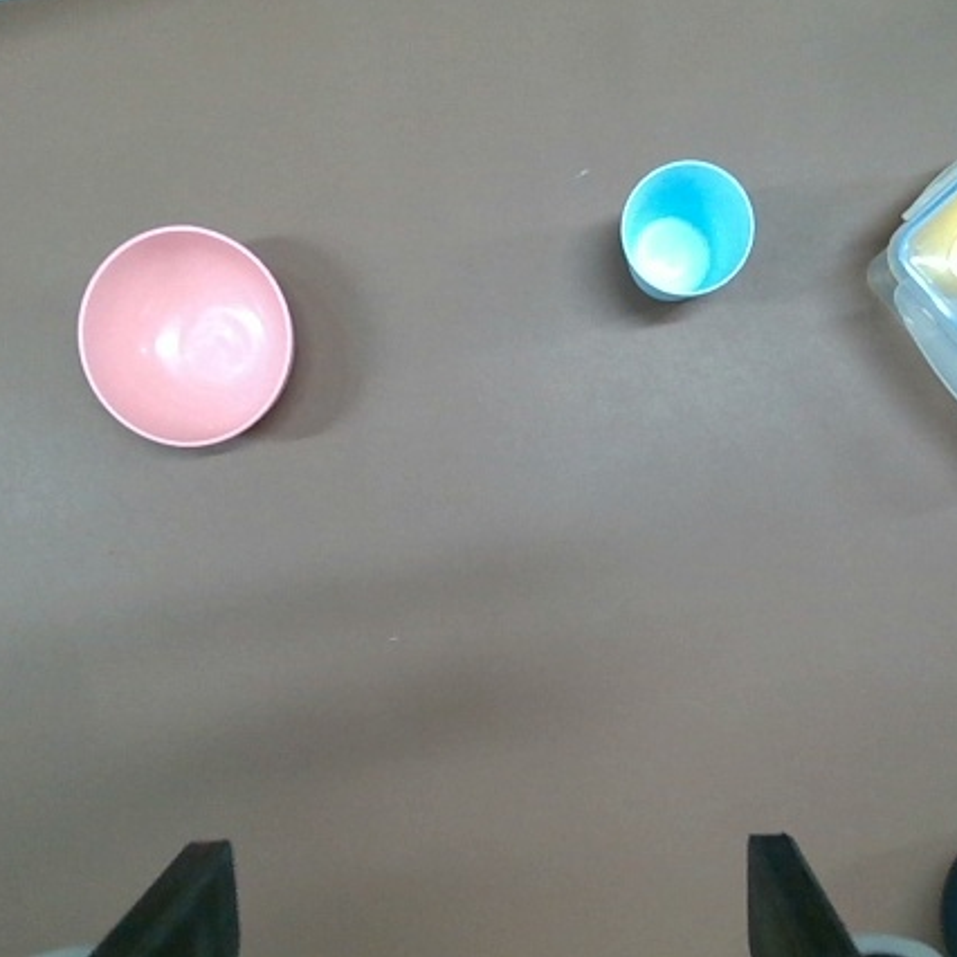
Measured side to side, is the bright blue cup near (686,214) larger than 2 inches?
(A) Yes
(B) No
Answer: A
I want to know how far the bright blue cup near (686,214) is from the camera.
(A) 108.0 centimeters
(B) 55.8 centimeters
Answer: B
